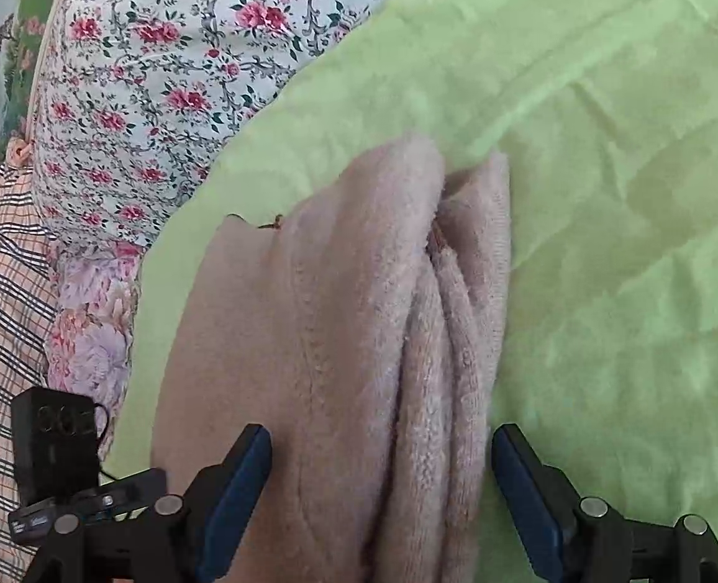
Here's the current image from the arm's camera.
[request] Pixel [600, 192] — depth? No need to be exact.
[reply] 5 inches
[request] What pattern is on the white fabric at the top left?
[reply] Pink flowers with dark leaves and vines
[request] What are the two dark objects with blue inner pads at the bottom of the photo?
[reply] They are the jaws of the gripper.
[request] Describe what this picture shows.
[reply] A gripper's two jaws are positioned around a folded pinkish-beige knit fabric item lying on a wrinkled green cloth, with floral and checked fabrics at the left.
